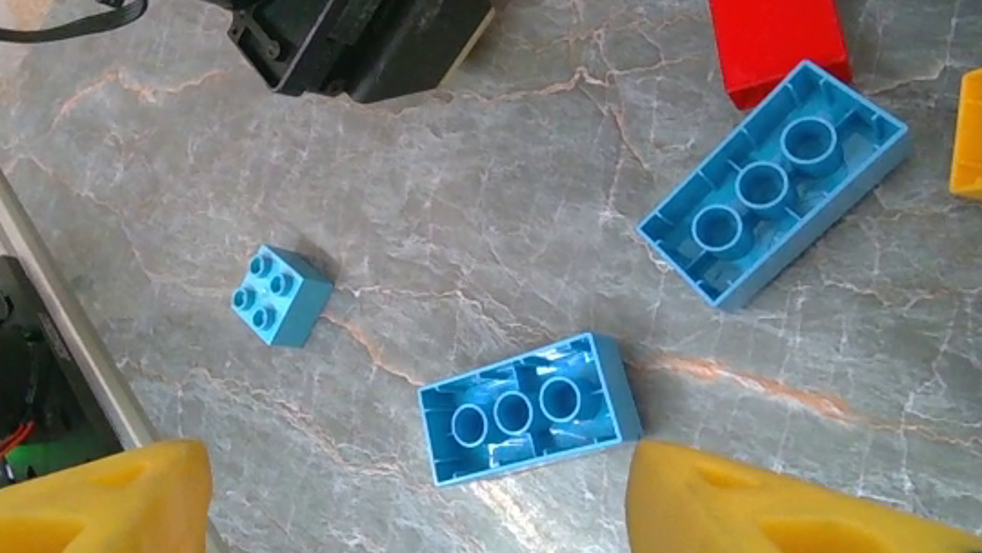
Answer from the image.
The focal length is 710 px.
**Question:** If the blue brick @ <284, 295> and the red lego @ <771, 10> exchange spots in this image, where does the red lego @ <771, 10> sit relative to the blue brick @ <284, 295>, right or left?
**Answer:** left

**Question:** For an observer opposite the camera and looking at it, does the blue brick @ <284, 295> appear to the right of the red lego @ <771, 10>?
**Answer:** yes

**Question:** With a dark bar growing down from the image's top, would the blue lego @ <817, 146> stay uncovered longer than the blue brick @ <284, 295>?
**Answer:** no

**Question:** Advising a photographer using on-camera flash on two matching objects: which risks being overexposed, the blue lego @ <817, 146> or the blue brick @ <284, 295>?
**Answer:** the blue lego

